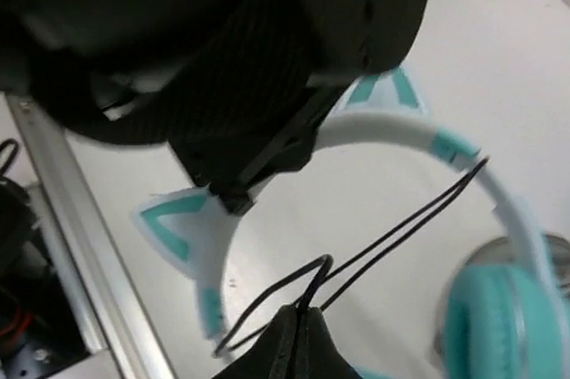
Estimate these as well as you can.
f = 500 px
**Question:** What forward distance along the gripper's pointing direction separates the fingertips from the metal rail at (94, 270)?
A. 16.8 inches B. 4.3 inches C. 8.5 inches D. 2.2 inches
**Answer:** C

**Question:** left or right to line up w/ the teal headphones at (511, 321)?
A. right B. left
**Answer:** A

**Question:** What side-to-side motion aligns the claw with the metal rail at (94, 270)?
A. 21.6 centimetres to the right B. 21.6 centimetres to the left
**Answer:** B

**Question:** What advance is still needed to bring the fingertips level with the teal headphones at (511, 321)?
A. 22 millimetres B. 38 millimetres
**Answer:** B

